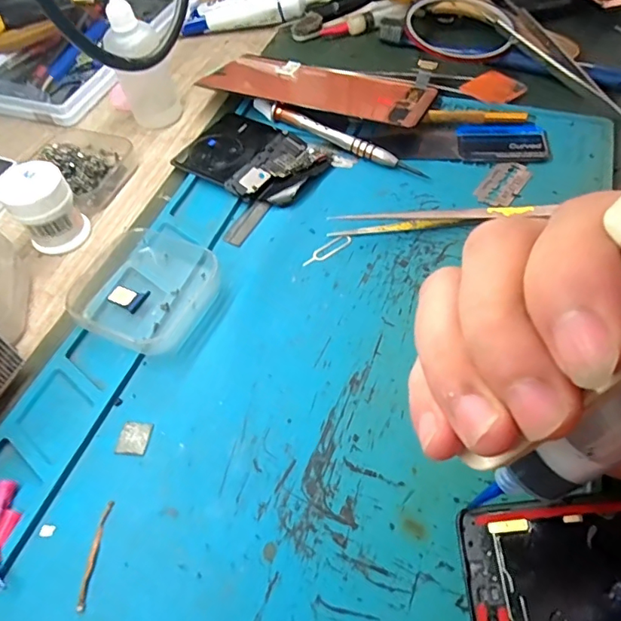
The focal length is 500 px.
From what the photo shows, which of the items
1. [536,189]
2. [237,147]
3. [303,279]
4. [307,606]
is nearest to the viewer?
[307,606]

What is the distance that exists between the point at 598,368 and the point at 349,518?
0.440ft

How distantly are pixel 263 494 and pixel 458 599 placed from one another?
0.08 metres

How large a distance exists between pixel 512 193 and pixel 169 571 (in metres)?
0.26

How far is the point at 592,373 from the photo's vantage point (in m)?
0.09

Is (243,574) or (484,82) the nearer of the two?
(243,574)

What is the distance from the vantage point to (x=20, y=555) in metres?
0.19

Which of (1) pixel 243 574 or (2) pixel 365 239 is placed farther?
(2) pixel 365 239

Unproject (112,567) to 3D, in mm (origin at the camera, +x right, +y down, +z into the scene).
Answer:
(-75, 98, 190)

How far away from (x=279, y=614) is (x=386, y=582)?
0.131 feet

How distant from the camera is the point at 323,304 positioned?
0.26 m

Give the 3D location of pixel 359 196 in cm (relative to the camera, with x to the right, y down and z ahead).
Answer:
(3.0, -6.9, 30.2)

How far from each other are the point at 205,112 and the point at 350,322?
0.717ft

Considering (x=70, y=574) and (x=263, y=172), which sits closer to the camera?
(x=70, y=574)

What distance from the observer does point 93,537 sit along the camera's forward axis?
0.20 meters

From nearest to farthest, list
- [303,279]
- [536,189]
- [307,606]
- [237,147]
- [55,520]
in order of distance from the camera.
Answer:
[307,606] < [55,520] < [303,279] < [536,189] < [237,147]

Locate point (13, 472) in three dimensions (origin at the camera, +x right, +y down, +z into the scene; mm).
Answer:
(-125, 68, 210)

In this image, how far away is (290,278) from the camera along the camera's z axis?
26.8 cm

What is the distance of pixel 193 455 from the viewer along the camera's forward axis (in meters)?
0.21

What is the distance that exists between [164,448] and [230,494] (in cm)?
3.6

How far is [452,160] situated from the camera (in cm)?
31.5

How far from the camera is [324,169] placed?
31.3 centimetres

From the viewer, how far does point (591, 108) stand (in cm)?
33.1
